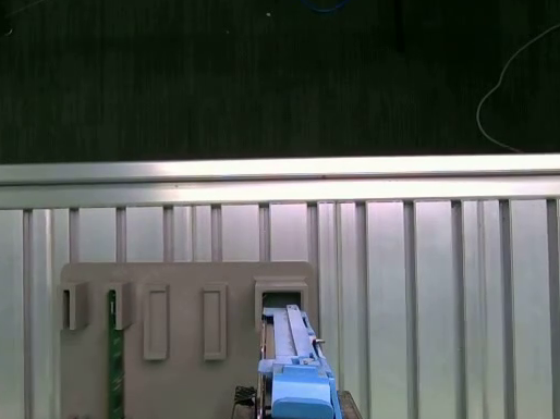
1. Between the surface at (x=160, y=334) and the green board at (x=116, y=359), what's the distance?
0.04 meters
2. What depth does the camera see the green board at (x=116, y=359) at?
0.33 meters
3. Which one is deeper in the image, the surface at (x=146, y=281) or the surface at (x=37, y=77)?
the surface at (x=37, y=77)
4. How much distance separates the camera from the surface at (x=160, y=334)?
0.33 meters
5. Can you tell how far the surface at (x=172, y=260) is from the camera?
0.35 meters
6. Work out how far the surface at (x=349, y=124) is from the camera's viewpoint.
1.19 meters
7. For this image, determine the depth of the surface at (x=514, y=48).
1.22 meters
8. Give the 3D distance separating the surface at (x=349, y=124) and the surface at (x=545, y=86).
0.56 meters
